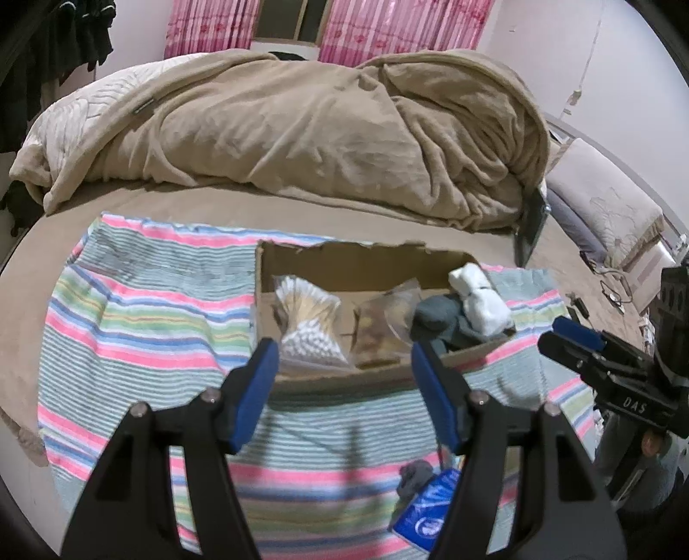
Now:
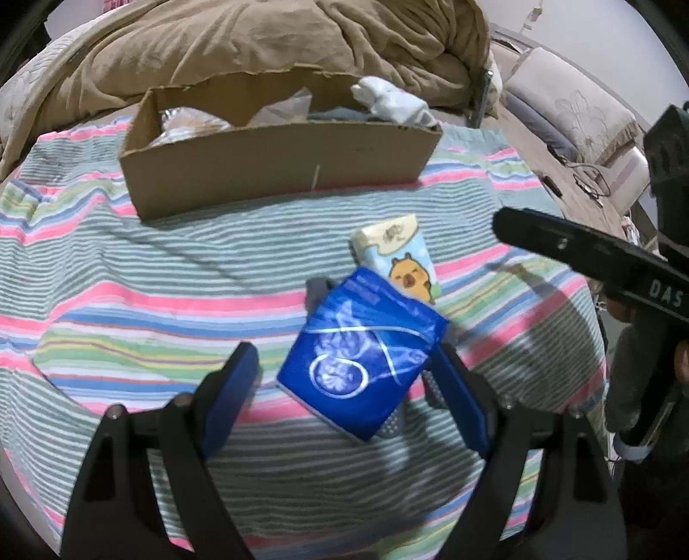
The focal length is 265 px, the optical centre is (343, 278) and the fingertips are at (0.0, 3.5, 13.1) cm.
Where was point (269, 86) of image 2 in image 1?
[378, 259]
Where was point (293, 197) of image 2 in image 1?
[398, 386]
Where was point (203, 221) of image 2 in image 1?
[325, 408]
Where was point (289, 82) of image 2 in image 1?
[396, 257]
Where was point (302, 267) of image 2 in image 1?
[401, 449]
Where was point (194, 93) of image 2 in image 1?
[306, 257]
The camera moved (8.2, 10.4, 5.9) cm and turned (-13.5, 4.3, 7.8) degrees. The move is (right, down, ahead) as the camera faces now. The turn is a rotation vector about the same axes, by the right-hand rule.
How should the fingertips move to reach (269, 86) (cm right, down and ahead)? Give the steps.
Same point in image 1: (378, 259)
Lens distortion: too large to triangulate
Depth by eye ≈ 20.6 cm
Right of the camera ≈ -7.3 cm
Down from the camera ≈ -19.2 cm
From the fingertips = (right, down, depth) - fingertips = (-7.3, -19.2, 20.6) - (0.0, 3.5, 13.1) = (-7.3, -22.7, 7.5) cm
Between the fingers? no
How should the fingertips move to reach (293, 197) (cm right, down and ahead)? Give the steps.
Same point in image 1: (398, 386)
Lens distortion: too large to triangulate
Depth by eye ≈ 19.5 cm
Right of the camera ≈ -3.8 cm
Down from the camera ≈ -6.3 cm
From the fingertips = (right, down, depth) - fingertips = (-3.8, -6.3, 19.5) - (0.0, 3.5, 13.1) = (-3.8, -9.8, 6.4) cm
Between the fingers? no
